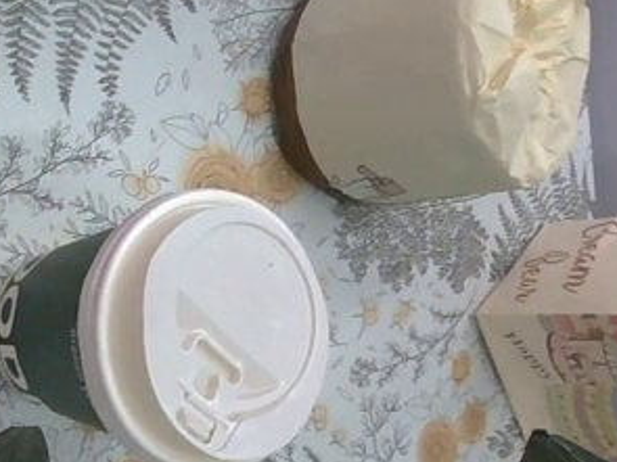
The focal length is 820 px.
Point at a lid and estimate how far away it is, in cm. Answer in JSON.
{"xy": [233, 297], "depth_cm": 25.1}
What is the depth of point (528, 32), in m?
0.358
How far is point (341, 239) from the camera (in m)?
0.449
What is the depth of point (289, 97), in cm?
39.9
